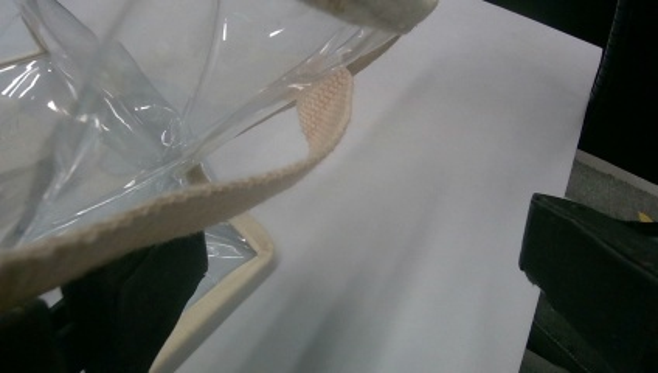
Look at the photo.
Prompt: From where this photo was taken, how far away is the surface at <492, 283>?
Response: 19.2 cm

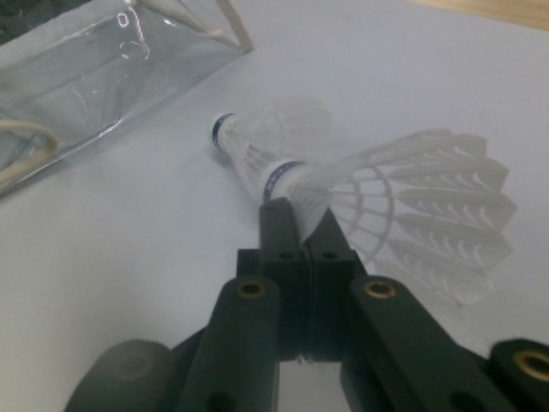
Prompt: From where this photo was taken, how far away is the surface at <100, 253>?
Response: 21.1 cm

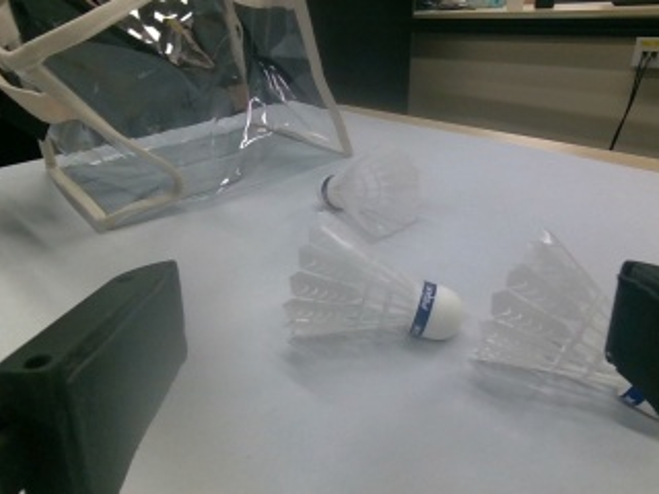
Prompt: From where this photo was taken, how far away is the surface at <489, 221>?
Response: 31.2 cm

